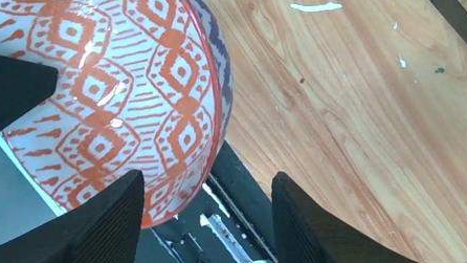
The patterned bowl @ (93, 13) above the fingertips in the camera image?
Yes.
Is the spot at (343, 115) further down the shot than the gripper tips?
No.
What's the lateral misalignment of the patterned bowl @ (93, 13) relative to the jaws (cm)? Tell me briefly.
5.3 cm left, roughly.
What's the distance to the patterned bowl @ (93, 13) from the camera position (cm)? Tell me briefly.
Roughly 20.1 cm.
